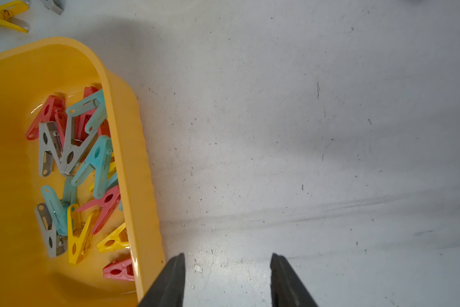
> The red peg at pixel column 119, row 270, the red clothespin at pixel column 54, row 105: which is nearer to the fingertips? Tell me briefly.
The red peg is closer.
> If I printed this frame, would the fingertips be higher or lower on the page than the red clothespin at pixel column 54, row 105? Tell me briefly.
The fingertips are lower in the frame.
